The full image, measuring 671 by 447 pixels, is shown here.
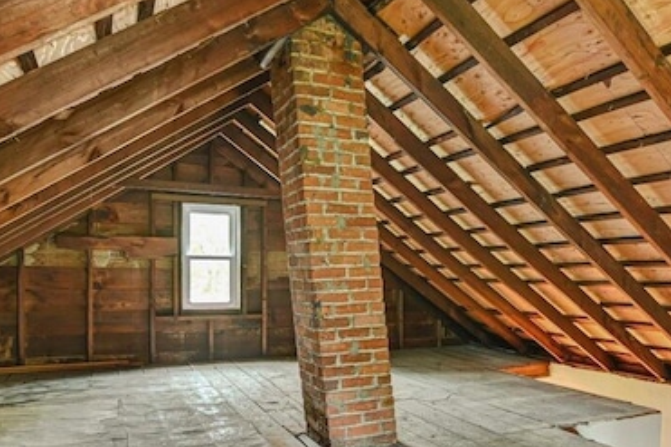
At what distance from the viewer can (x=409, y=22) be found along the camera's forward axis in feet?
10.4

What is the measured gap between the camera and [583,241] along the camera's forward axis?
12.1 feet

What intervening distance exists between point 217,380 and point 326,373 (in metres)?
2.82

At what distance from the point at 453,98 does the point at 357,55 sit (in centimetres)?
69

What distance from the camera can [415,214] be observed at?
5461 millimetres

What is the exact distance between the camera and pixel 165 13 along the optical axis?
2246mm

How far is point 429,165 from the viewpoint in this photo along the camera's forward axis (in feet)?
13.5

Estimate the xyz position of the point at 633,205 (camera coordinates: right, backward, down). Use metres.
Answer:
(1.89, -3.05, -0.11)

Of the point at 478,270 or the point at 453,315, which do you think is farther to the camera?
the point at 453,315

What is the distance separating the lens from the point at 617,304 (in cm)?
440

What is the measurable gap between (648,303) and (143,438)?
392cm

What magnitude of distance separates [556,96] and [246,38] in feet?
5.96

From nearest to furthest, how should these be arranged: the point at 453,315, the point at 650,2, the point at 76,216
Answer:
1. the point at 650,2
2. the point at 76,216
3. the point at 453,315

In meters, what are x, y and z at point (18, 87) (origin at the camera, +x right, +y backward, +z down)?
(-1.15, -1.99, -0.49)

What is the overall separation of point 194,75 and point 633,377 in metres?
5.30

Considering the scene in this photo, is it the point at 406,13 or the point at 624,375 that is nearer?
the point at 406,13

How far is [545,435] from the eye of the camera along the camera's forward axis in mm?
3124

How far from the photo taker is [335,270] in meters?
2.94

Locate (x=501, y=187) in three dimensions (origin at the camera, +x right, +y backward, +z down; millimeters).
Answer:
(1364, -4029, -283)

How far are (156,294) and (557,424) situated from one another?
4998mm

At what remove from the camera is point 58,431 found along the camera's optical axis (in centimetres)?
359

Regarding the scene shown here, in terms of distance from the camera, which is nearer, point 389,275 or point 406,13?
point 406,13

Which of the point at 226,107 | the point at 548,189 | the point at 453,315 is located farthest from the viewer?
the point at 453,315
